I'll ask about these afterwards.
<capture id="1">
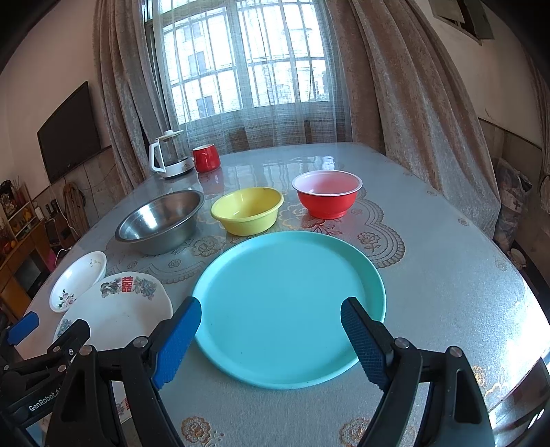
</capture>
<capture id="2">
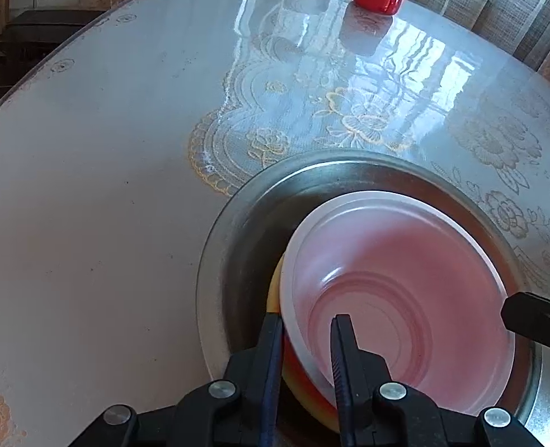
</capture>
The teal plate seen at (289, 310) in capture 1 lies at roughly 205 mm from the camera.
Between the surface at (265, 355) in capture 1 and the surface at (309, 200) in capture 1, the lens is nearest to the surface at (265, 355) in capture 1.
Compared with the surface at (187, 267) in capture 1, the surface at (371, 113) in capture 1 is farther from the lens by 523 mm.
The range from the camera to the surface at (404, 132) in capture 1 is 699 mm.
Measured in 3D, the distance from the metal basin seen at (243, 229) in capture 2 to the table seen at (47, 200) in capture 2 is 141 mm.
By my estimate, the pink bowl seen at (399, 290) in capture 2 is 170 mm from the camera.
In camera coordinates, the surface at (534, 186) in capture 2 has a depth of 317 mm.
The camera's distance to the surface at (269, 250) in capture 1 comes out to 283 mm.
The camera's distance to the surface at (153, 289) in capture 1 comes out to 202 mm.
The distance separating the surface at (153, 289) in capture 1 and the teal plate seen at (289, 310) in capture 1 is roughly 147 mm.
